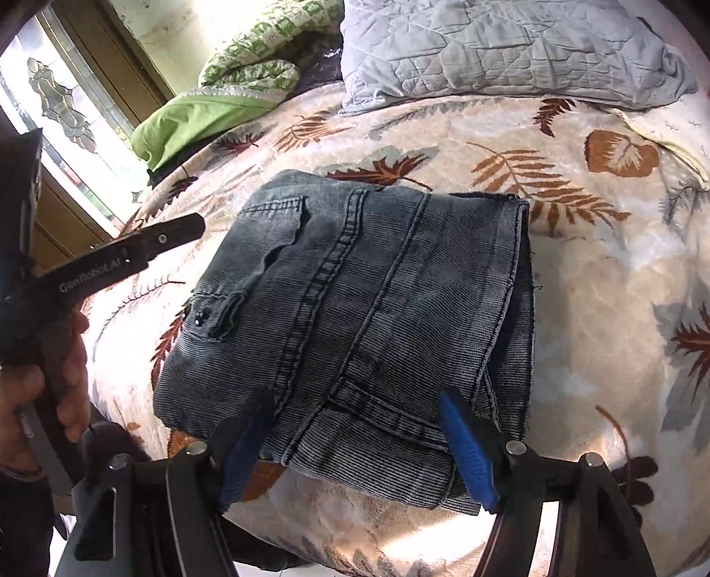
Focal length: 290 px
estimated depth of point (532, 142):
26.2 centimeters.
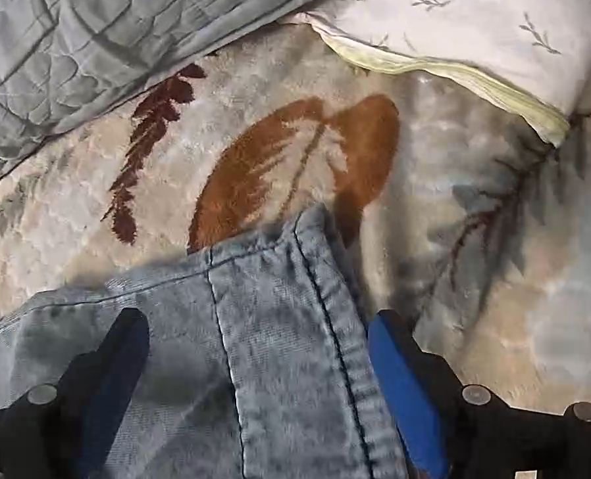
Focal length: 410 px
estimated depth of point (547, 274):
15.5 centimeters.
